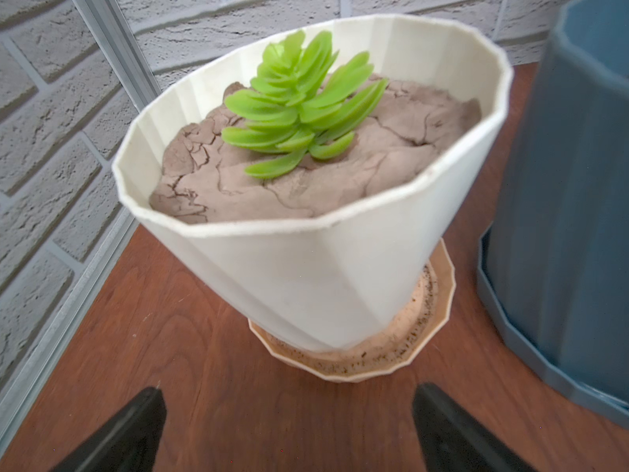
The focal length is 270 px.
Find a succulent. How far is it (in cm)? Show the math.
Pixel: (298, 122)
Endpoints: (257, 73), (349, 145)
Apparent size = √((349 - 257)² + (145 - 73)²) = 117 px
Real size ≈ 4.5 cm
Depth = focal length · real size / apparent size = 270 · 4.5 / 117 = 10.4 cm
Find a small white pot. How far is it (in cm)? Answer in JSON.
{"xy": [319, 277], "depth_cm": 7.2}
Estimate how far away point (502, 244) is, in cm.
12.5
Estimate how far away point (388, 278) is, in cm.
8.2
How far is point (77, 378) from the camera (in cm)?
19.4
